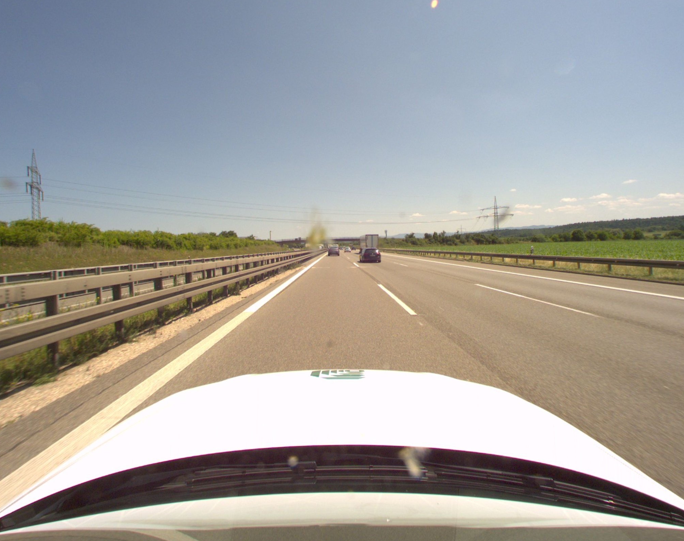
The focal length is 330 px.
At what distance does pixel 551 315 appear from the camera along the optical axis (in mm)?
7163

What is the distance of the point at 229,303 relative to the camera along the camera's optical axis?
9.32 meters

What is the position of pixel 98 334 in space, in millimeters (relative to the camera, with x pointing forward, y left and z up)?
(5957, 4434, -1127)

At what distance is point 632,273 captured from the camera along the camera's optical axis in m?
14.5

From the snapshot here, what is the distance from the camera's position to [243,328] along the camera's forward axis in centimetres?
631

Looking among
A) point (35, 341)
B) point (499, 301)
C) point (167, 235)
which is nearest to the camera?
point (35, 341)

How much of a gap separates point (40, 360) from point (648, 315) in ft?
34.4

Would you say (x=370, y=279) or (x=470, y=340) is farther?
(x=370, y=279)

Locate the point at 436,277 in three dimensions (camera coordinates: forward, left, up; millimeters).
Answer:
(15487, -4328, -279)

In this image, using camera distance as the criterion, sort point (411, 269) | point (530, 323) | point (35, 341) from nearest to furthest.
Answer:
point (35, 341)
point (530, 323)
point (411, 269)

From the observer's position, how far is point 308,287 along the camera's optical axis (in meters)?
12.4

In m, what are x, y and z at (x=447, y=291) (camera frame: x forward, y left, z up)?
(10.87, -3.41, -0.64)

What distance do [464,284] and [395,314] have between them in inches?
248

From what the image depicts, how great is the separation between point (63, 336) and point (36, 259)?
1517 inches

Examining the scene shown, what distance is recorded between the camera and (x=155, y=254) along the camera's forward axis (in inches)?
2079

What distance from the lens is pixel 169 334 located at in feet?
19.6

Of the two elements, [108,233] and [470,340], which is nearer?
[470,340]

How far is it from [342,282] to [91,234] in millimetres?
45290

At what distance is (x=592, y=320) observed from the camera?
658cm

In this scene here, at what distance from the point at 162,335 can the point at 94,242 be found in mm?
49101

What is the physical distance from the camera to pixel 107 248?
42814 millimetres

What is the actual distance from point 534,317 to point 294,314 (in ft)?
16.4

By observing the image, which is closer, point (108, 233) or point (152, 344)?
point (152, 344)
